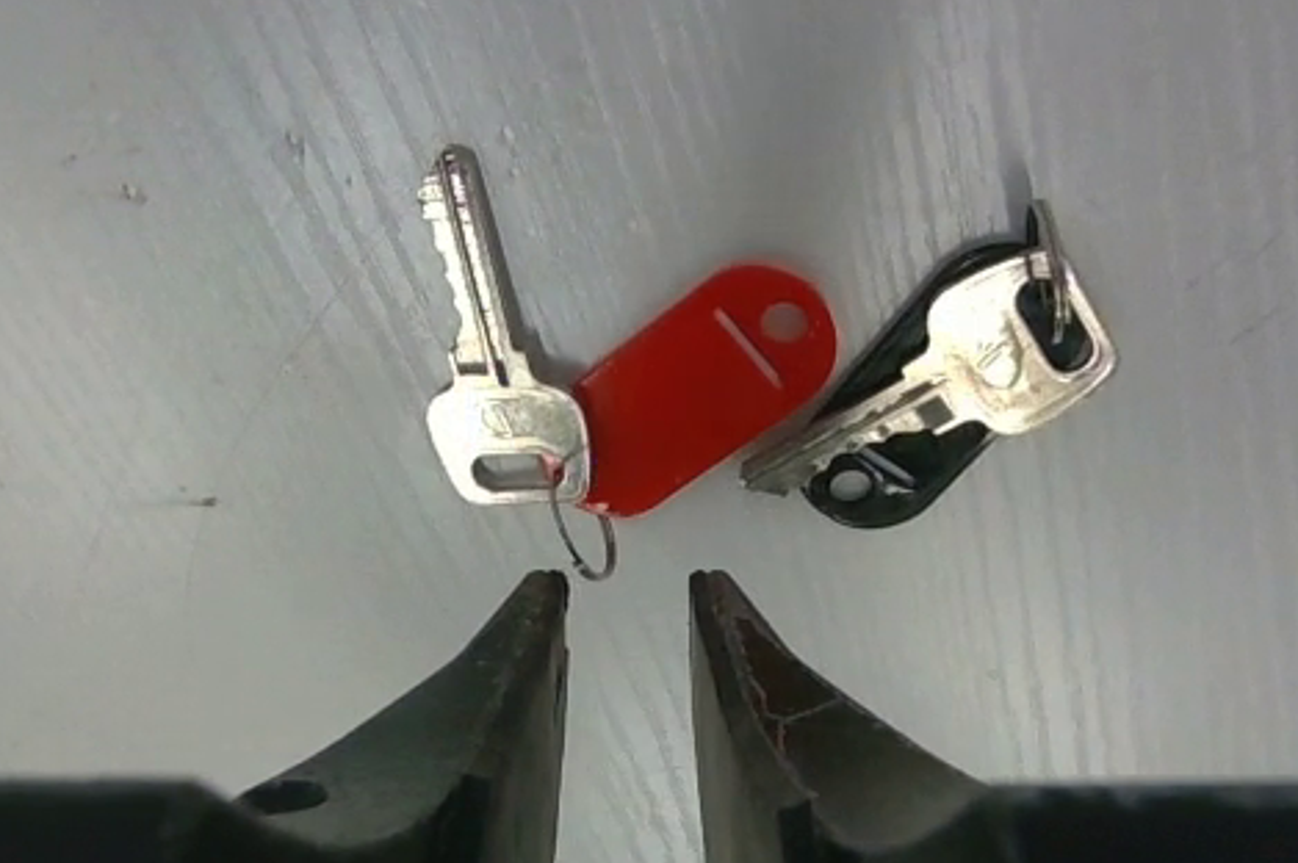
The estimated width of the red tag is 22mm.
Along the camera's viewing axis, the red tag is 150mm out.
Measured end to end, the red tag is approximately 40mm.
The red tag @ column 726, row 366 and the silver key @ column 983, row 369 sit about 34mm from each other.
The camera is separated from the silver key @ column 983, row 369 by 144mm.
